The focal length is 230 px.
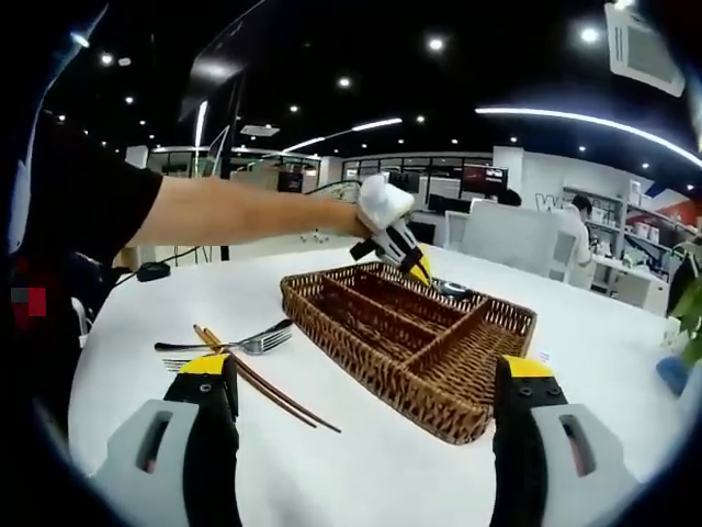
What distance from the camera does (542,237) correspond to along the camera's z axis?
2.405 ft

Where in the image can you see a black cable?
(154, 269)

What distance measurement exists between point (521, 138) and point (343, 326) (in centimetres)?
552.8

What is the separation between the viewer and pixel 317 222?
13.88 inches

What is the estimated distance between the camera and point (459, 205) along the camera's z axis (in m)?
3.87

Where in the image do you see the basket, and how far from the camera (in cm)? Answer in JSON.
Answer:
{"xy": [368, 371], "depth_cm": 21.2}

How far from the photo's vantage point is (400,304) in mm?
389

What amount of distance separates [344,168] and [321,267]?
5.48 m

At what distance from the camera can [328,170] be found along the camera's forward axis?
5.52 m

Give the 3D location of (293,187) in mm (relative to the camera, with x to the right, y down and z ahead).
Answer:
(-1702, -1686, 5322)

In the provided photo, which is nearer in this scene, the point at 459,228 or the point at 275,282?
the point at 275,282

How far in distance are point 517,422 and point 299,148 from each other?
642.0 centimetres

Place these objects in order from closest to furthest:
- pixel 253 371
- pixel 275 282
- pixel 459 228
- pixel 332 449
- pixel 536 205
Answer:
pixel 332 449, pixel 253 371, pixel 275 282, pixel 459 228, pixel 536 205

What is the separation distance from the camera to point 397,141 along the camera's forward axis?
17.570ft

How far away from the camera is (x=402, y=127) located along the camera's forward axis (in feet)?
15.20

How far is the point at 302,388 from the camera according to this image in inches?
8.09

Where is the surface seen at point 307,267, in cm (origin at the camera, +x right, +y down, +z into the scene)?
(-14.5, 2.9, 59.8)

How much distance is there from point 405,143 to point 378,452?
20.054ft

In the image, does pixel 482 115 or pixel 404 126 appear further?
pixel 404 126

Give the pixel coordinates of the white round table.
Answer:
(363, 472)
